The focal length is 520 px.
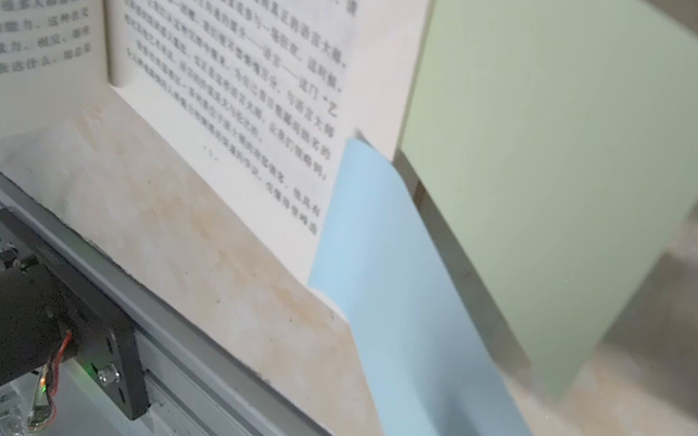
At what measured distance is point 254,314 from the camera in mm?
222

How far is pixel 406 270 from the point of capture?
120 mm

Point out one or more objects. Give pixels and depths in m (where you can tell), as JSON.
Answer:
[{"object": "blue sticky note", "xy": [410, 319], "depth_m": 0.121}, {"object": "green note", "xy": [572, 125]}]

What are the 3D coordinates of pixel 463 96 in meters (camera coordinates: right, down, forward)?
(0.022, -0.021, 0.093)

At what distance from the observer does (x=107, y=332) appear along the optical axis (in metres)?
0.326

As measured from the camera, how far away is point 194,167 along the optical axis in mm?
198

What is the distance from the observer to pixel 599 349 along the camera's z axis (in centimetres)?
10.6

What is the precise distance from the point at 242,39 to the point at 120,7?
2.88 inches

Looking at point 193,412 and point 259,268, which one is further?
point 193,412

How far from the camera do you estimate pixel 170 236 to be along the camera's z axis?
256 millimetres

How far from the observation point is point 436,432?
116 millimetres

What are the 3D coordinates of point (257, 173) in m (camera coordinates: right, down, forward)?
(-0.025, -0.013, 0.167)

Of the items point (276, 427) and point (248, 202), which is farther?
point (276, 427)

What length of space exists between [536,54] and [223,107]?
0.111 meters

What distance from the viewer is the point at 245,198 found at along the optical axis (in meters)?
0.179

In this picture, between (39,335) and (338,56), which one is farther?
(39,335)

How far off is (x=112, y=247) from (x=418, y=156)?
24.9cm

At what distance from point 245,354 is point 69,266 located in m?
0.177
